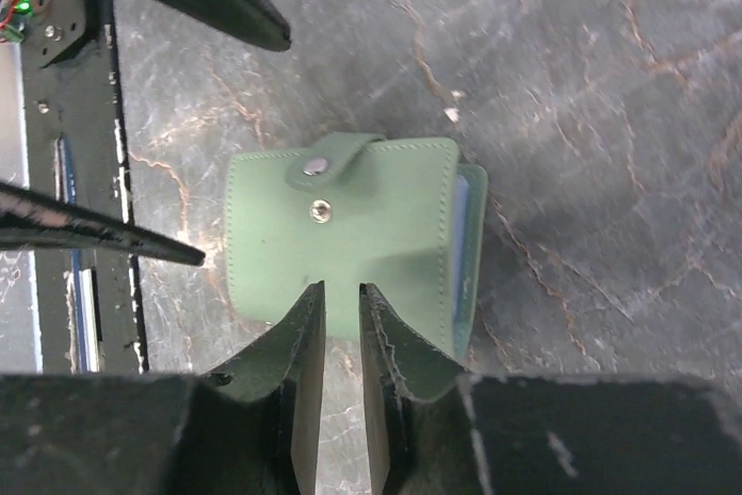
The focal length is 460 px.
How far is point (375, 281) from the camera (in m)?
0.168
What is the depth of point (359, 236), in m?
0.170
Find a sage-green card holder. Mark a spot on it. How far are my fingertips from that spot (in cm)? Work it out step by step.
Where the fingertips would meet: at (341, 292), depth ≈ 15.0 cm
Sage-green card holder: at (356, 209), depth ≈ 17.0 cm
Ahead = object depth − fingertip depth = 17.0 − 15.0 = 2.0 cm
Right of the fingertips ≈ 0.5 cm
Down from the fingertips ≈ -2.8 cm
Straight-line distance = √(ahead² + right² + down²) = √(2.0² + 0.5² + (-2.8)²) = 3.5 cm
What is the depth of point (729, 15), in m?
0.135
